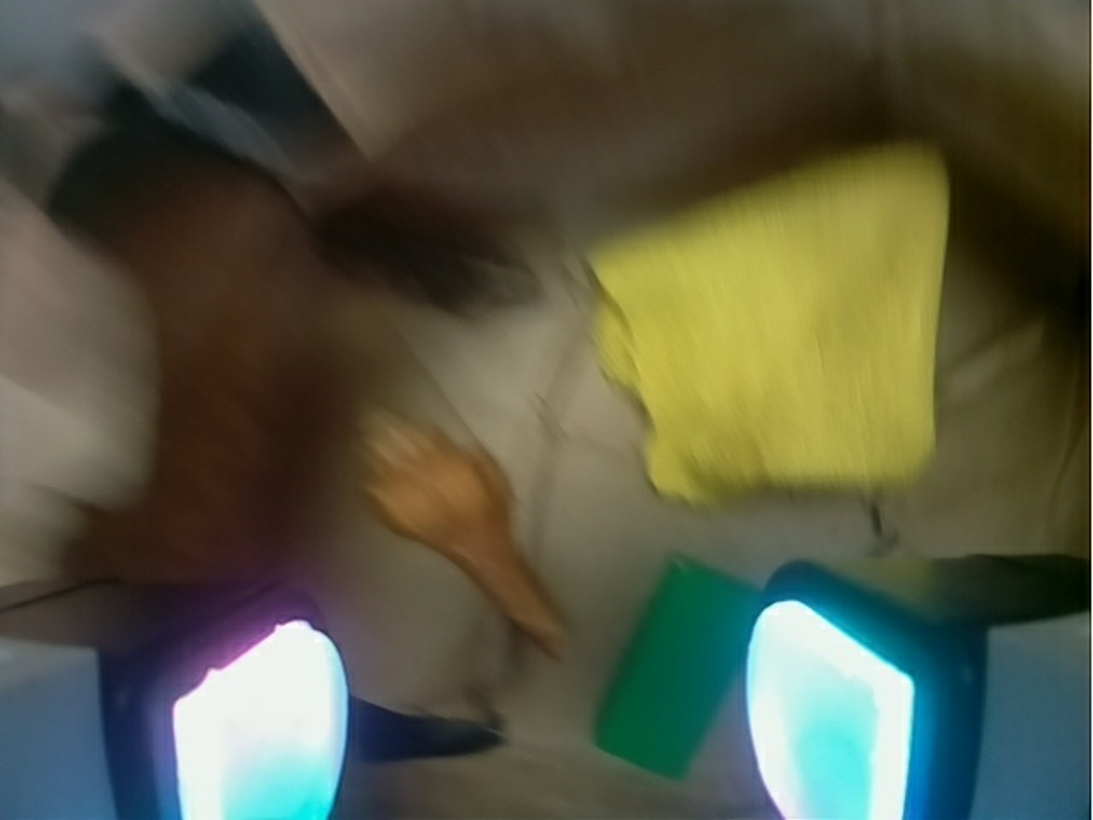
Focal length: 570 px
Out of the green block at (675, 665) and the yellow cloth at (796, 325), closest to the camera is the yellow cloth.
Side to side, the width of the green block at (675, 665) is about 31 millimeters.
The true length of the green block at (675, 665), not its pixel size, is 63 millimeters.
The shell at (453, 523) is at a depth of 158 millimeters.
